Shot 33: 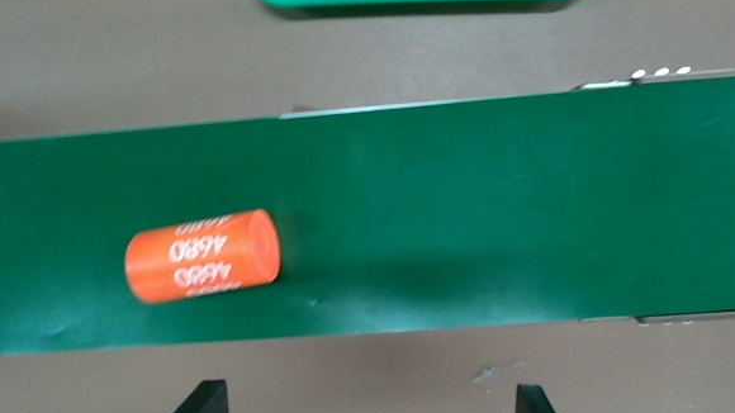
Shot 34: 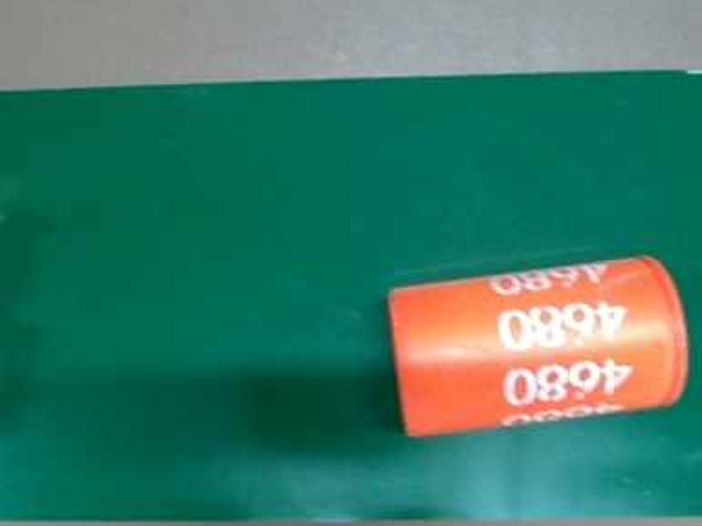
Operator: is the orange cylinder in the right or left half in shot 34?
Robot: Right
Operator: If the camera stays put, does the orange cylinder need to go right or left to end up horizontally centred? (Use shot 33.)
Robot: Right
